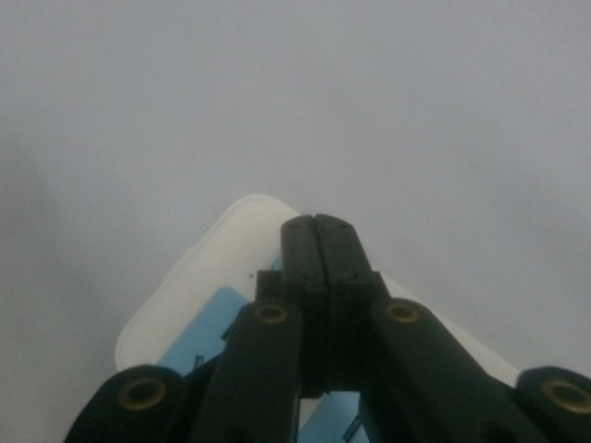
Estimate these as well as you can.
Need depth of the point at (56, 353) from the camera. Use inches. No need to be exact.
5 inches
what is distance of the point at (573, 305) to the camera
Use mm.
151 millimetres
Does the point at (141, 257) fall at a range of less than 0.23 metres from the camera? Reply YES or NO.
YES
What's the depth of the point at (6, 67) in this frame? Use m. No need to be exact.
0.18 metres
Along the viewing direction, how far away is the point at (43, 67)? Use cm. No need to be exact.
18 centimetres
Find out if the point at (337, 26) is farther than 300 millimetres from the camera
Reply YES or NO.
NO
